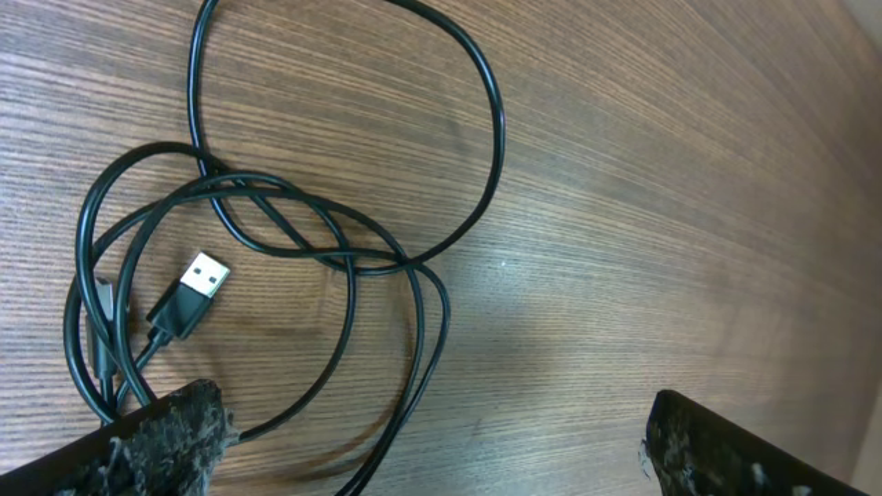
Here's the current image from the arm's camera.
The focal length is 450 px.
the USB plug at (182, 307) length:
3.4 centimeters
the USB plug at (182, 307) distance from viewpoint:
15.6 centimeters
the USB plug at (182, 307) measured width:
1.5 centimeters
